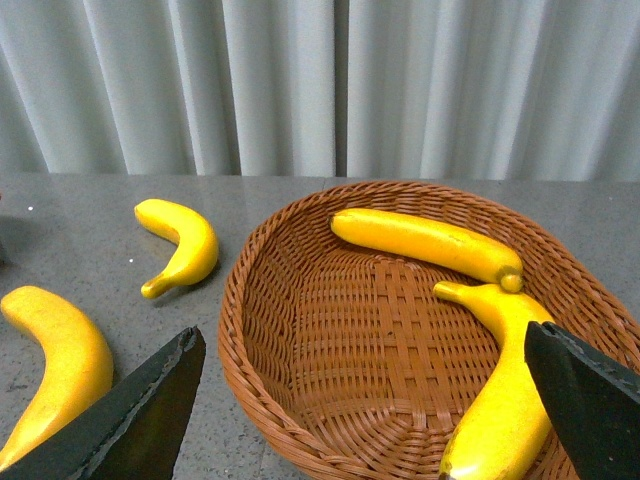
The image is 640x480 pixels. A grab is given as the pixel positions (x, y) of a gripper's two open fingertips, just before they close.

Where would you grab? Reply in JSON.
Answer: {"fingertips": [[165, 251], [222, 240]]}

